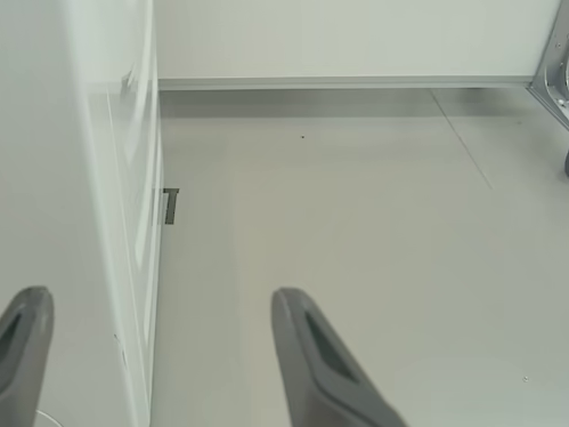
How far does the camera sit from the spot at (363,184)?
80.9 centimeters
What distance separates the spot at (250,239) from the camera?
69.3 centimeters
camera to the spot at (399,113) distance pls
97.9 centimeters
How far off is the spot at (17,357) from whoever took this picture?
7.4 centimeters
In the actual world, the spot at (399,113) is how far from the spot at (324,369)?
92.6 centimeters
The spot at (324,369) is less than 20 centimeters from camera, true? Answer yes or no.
Yes
